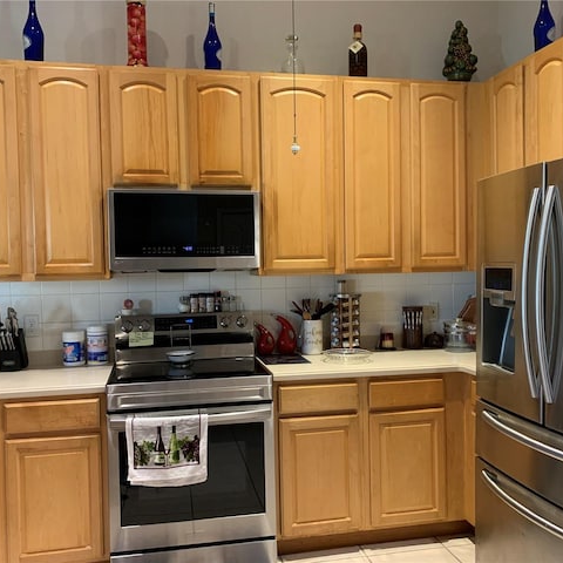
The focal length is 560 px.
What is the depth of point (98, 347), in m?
2.885
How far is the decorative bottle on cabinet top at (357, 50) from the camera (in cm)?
306.6
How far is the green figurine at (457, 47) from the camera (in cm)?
308.8
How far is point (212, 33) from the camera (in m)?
2.893
